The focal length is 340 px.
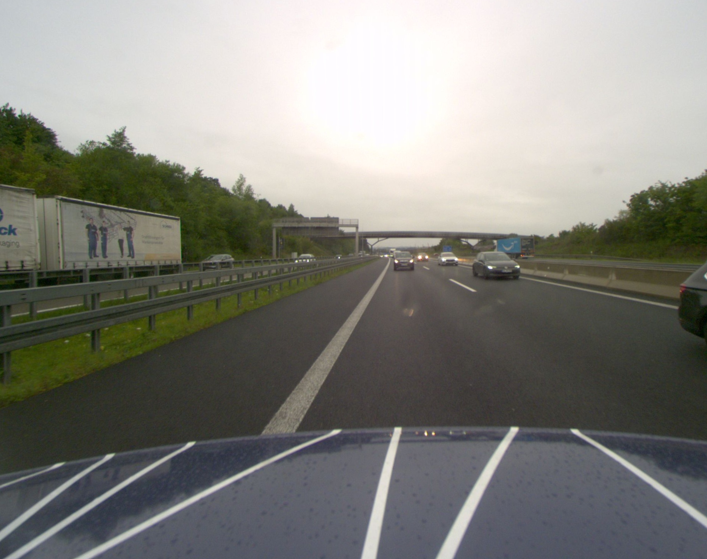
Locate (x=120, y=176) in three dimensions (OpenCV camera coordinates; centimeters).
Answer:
(-2469, -1121, 4032)

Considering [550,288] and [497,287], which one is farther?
[497,287]

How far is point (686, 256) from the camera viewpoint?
3120 centimetres

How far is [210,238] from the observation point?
5234 cm

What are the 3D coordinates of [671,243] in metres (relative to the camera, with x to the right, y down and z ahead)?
(37.21, -4.07, 35.37)

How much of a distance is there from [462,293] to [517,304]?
3.16 m

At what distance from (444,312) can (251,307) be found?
21.4ft

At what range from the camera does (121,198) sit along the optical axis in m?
42.2

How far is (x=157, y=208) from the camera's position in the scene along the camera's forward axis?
135ft

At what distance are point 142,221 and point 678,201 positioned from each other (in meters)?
52.2

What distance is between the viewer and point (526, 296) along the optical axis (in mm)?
11235

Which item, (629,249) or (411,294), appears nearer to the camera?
(411,294)

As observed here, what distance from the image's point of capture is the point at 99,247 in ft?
58.8

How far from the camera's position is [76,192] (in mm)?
38956

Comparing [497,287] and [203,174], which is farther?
[203,174]

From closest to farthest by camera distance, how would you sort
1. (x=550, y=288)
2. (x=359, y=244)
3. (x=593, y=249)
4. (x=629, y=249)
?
1. (x=550, y=288)
2. (x=629, y=249)
3. (x=593, y=249)
4. (x=359, y=244)

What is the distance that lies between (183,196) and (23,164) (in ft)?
49.6

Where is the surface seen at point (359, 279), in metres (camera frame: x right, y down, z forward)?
(0.52, -0.04, 21.92)

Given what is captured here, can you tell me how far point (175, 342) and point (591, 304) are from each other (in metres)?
10.4

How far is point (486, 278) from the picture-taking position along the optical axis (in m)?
18.1

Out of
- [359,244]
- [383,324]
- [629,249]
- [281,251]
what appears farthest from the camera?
[281,251]

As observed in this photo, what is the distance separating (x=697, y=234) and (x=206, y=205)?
2334 inches

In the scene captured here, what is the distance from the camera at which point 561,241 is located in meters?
65.5
